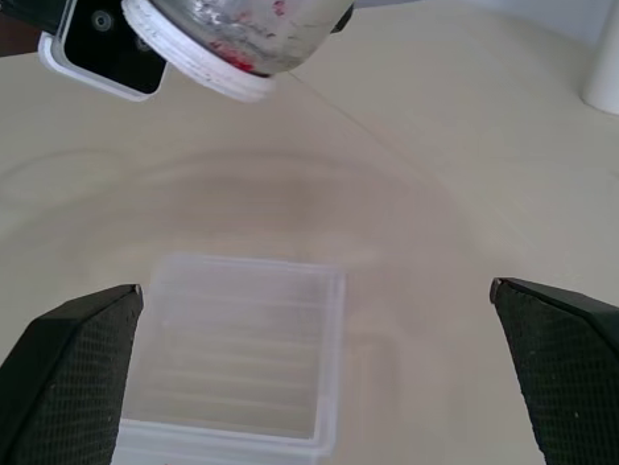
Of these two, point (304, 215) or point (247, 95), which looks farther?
point (304, 215)

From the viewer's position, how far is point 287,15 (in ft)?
0.470

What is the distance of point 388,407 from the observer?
9.66 inches

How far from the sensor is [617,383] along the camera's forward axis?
6.8 cm

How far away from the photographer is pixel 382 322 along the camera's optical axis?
293 mm

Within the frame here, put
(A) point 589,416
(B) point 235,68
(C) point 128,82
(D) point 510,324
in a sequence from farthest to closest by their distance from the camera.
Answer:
(C) point 128,82 → (B) point 235,68 → (D) point 510,324 → (A) point 589,416

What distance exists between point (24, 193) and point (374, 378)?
31.0 cm

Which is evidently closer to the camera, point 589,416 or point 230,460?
point 589,416

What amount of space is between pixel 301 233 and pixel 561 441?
0.949 feet

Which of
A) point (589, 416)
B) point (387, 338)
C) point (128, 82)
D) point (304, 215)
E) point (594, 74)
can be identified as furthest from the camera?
point (594, 74)

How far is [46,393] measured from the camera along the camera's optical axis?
60mm

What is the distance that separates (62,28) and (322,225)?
219mm

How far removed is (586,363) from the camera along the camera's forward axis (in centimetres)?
7.4

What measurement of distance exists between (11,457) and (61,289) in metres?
0.286

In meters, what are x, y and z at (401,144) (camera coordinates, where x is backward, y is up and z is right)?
(-0.479, 0.080, 0.083)

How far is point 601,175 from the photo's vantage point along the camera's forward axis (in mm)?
446

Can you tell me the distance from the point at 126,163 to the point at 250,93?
12.28 inches

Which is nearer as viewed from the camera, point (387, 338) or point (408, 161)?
point (387, 338)

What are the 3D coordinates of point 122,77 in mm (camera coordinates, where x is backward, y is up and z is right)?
(-209, 63, -77)

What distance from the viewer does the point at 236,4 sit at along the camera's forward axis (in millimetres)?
140

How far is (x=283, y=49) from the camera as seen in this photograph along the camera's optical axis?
0.492 feet

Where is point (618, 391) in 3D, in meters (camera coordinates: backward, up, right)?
(-0.068, -0.021, 0.040)

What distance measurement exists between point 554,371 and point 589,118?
531 mm
